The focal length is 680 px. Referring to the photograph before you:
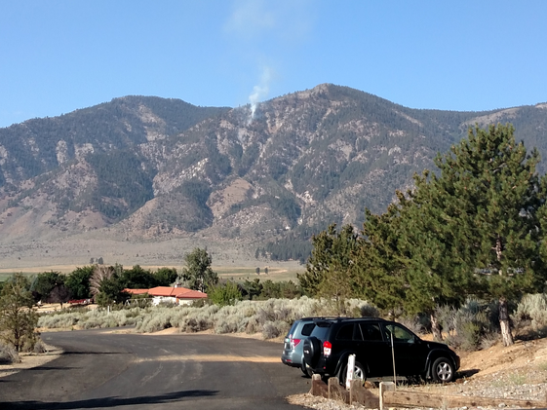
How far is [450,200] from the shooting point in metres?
21.6

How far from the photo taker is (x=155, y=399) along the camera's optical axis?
16.1 meters

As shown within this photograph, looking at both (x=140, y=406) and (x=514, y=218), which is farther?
(x=514, y=218)

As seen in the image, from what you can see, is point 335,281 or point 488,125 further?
point 335,281

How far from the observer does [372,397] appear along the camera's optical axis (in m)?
12.9

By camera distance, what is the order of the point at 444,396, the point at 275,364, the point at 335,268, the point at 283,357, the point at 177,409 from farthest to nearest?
the point at 335,268, the point at 275,364, the point at 283,357, the point at 177,409, the point at 444,396

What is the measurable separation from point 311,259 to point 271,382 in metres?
30.8

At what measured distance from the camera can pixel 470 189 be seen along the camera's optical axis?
68.7ft

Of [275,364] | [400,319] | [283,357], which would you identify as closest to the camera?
[283,357]

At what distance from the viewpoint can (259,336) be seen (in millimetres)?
40062

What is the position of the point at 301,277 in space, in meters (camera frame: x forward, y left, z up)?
(53.35, -2.23, -5.68)

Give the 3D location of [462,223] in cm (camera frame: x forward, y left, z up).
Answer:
(2105, -588, -58)

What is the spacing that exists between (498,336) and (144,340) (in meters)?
23.4

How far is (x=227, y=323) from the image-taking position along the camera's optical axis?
45.3 metres

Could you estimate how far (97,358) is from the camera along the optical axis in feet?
91.9

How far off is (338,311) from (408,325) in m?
5.70

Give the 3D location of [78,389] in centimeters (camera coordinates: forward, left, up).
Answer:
(1896, 546, -516)

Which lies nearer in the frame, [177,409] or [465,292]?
[177,409]

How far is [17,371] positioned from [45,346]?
12.3 meters

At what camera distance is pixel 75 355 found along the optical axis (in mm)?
29494

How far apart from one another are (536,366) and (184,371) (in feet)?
37.2

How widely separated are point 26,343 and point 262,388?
15888mm

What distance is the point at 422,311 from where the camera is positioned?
2572 centimetres
